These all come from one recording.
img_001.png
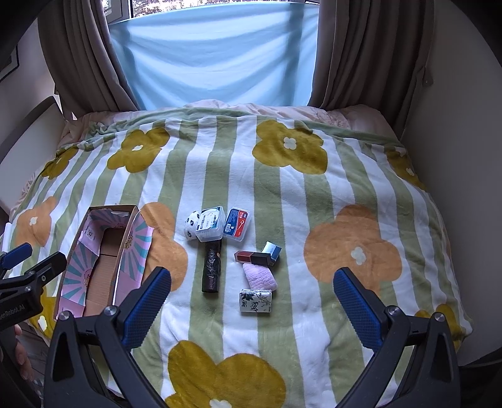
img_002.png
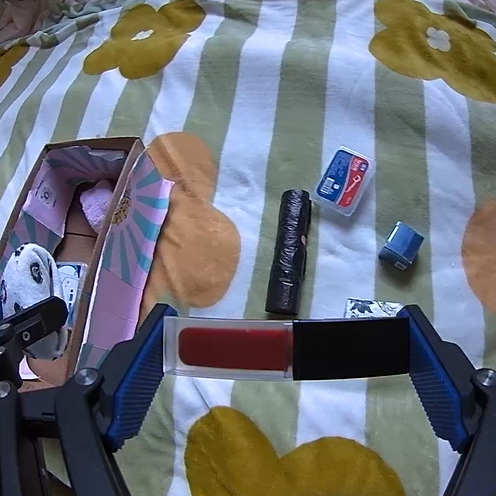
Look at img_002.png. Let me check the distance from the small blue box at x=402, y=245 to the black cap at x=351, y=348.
Around 0.279m, point to point.
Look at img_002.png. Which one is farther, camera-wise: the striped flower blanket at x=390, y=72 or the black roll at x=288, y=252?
My answer is the striped flower blanket.
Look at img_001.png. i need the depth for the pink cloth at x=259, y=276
Close to 0.375m.
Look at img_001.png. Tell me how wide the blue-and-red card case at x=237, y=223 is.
Something like 0.054m.
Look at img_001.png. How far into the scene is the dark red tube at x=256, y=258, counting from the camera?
It's roughly 0.399m from the lens.
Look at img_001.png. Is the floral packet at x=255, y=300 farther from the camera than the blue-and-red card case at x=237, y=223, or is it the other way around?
Looks like the blue-and-red card case.
